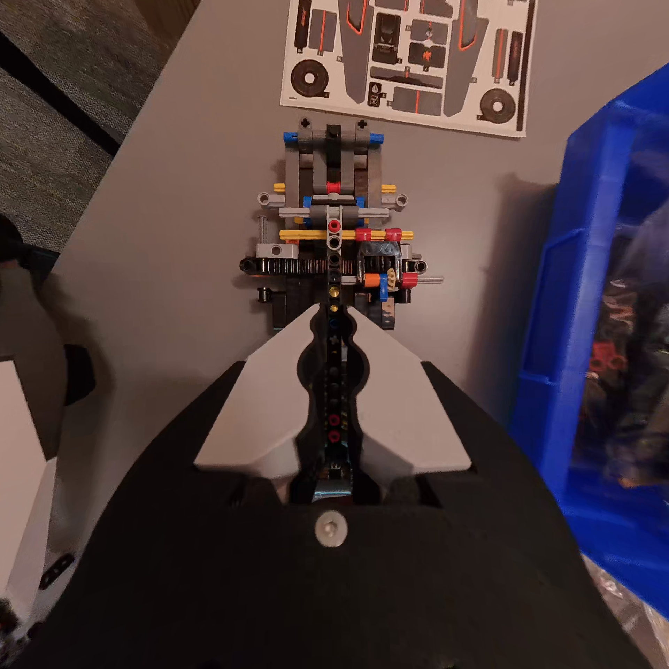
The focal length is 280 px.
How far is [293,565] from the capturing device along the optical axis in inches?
1.77

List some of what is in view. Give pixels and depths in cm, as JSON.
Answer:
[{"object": "sticker sheet", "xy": [405, 61], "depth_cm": 18.3}, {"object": "blue bin", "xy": [590, 324], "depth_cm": 13.6}]

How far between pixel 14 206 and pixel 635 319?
1.425 m

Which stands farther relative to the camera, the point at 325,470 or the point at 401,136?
the point at 401,136

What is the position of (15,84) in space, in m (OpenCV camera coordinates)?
(-0.992, -0.779, 0.873)

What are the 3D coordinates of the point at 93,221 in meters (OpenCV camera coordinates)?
(-0.150, -0.070, 0.175)

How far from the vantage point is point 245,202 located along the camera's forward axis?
0.180 meters

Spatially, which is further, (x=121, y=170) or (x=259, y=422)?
(x=121, y=170)

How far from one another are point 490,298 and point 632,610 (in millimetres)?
234

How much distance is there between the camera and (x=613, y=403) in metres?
0.149

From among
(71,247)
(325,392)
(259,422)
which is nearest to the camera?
(259,422)

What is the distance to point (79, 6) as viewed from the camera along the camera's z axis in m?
0.890

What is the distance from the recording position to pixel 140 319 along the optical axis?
177 millimetres

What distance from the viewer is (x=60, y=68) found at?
88.7cm

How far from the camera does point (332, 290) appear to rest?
142 millimetres

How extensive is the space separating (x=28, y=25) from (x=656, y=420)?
1673 mm

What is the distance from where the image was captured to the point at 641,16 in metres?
0.191

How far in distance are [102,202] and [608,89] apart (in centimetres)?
34.0
